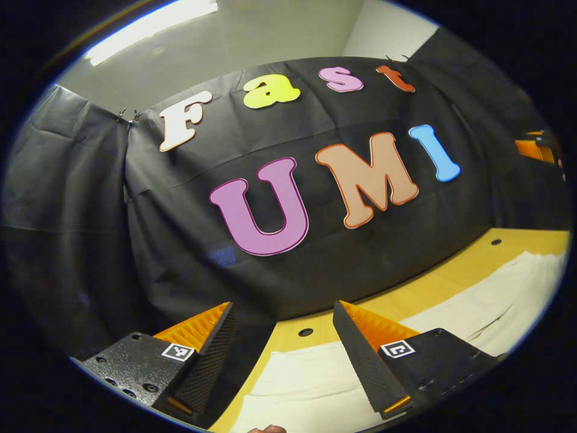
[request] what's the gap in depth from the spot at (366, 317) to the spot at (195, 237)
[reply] 19.7 in
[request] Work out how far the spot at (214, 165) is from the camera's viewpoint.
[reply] 24.3 in
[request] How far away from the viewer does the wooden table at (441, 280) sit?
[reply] 18.5 in
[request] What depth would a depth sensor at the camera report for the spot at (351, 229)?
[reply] 23.4 in
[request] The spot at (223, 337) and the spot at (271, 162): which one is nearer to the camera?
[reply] the spot at (223, 337)
